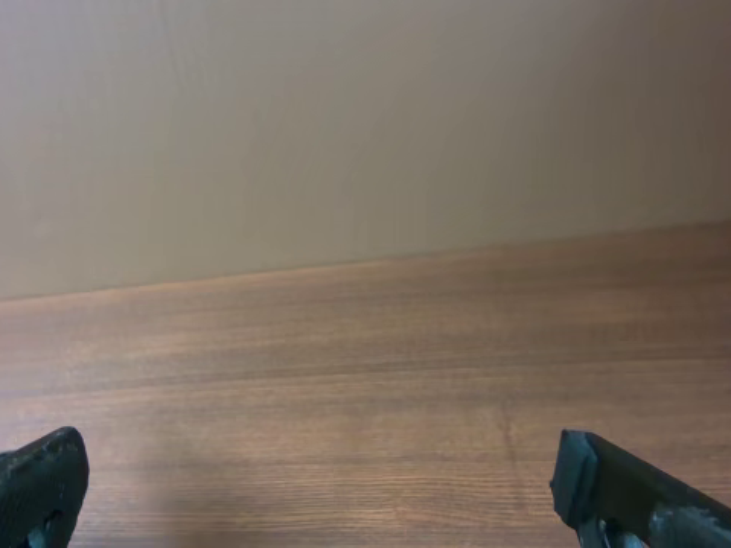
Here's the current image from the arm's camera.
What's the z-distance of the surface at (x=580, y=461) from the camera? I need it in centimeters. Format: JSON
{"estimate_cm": 9}
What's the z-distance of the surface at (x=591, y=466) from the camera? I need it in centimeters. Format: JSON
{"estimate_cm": 9}
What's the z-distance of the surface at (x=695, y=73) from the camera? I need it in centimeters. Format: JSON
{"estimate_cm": 54}
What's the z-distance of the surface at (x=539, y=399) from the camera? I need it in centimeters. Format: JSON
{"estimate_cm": 37}
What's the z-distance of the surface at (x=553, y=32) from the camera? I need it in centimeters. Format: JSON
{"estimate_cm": 53}
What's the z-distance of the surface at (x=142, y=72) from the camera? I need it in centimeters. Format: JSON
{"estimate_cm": 54}
